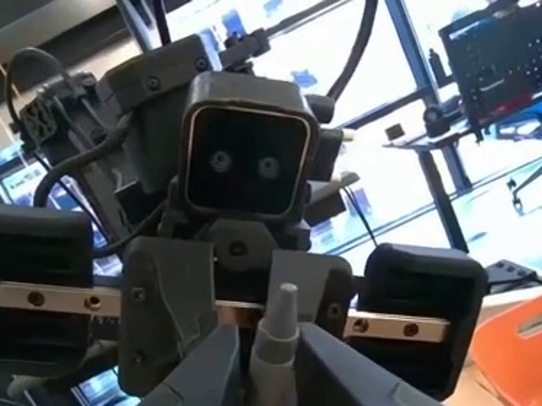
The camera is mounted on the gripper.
- the grey crayon distance (gripper tips): 1.6 centimetres
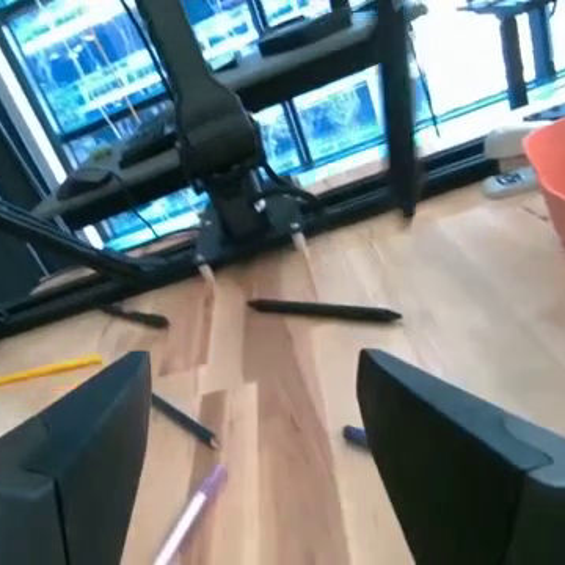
- the thin dark stick seen at (162, 405) distance (gripper tips): 28.7 centimetres
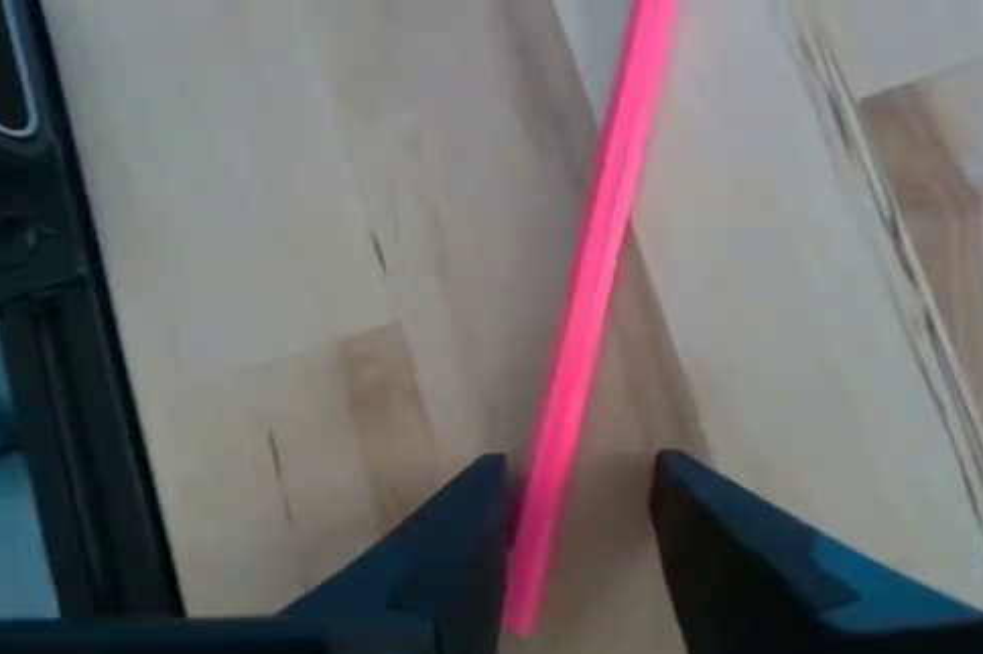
- the pink pencil distance (gripper tips): 6.8 centimetres
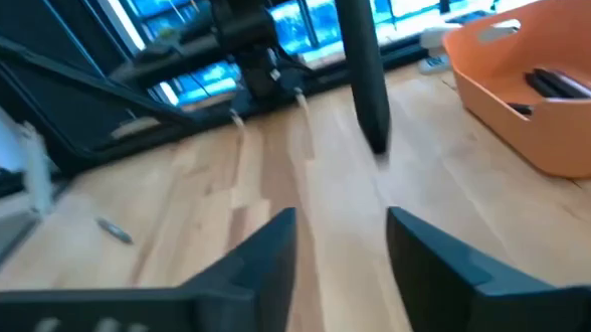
- the grey pen distance (gripper tips): 38.3 centimetres
